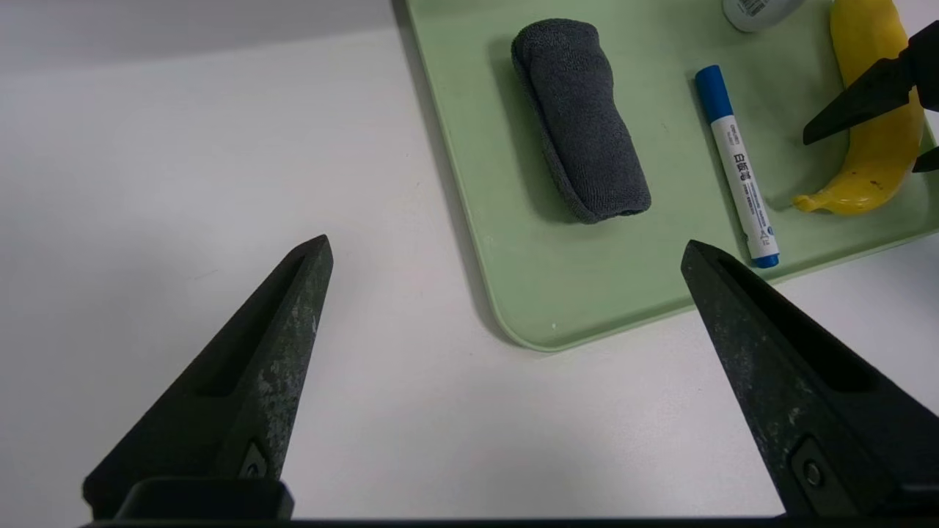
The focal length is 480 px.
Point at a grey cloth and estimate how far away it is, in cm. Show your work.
Position in the image: (562, 64)
Edges: (542, 132), (615, 108)
Span in the image = sqrt((615 - 542)^2 + (132 - 108)^2) = 77 px
Actual span ≈ 4.4 cm
Distance from the camera = focal length * actual span / span in the image = 480 * 4.4 / 77 = 27.4 cm
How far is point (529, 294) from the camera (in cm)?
28.7
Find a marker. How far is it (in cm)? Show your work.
Position in the image: (712, 90)
Edges: (706, 68), (769, 267)
Span in the image = sqrt((769 - 706)^2 + (267 - 68)^2) = 209 px
Actual span ≈ 14.4 cm
Distance from the camera = focal length * actual span / span in the image = 480 * 14.4 / 209 = 33.1 cm
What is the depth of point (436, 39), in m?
0.30
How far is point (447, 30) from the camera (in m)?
0.31
